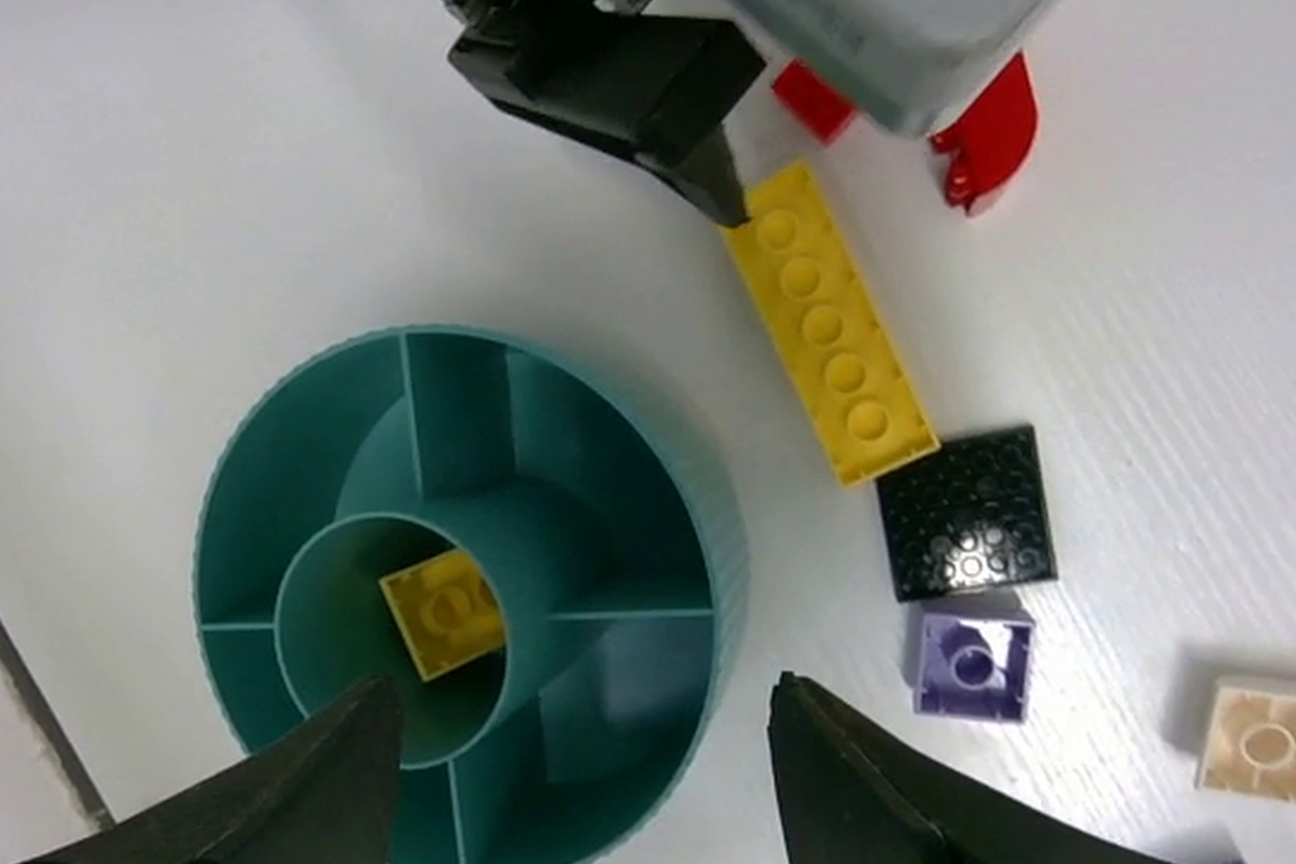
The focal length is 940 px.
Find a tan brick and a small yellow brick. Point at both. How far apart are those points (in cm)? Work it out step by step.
Tan brick: pixel (1280, 743), depth ≈ 26.0 cm
Small yellow brick: pixel (446, 615), depth ≈ 26.8 cm
Offset across the image ≈ 23.7 cm
Depth offset = 26.8 − 26.0 = 0.8 cm
Distance = √(offset across the image² + depth offset²) = √(23.7² + 0.8²) = 23.7 cm
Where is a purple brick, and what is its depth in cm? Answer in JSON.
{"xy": [973, 660], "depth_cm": 28.0}
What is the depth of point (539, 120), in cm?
19.5
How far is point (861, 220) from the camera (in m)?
0.29
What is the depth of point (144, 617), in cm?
38.3
